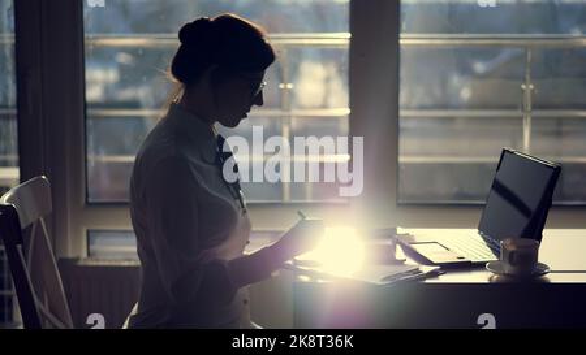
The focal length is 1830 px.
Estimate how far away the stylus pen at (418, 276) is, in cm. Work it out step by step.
Opposite edges: (392, 283), (444, 270)
Physical size parallel to the image plane ≈ 13.1 cm
Size in pixels = √((444 - 392)² + (283 - 270)²) = 54 px
Distance = focal length × physical size / size in pixels = 1830 × 13.1 / 54 = 443.9 cm
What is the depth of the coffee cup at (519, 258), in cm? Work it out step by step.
Opposite edges: (500, 256), (538, 256)
Physical size parallel to the image plane ≈ 9.4 cm
Size in pixels = 538 - 500 = 38 px
Distance = focal length × physical size / size in pixels = 1830 × 9.4 / 38 = 452.7 cm
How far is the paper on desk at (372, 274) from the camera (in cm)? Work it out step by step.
Opposite edges: (286, 269), (441, 272)
Physical size parallel to the image plane ≈ 38.3 cm
Size in pixels = √((441 - 286)² + (272 - 269)²) = 155 px
Distance = focal length × physical size / size in pixels = 1830 × 38.3 / 155 = 452.2 cm
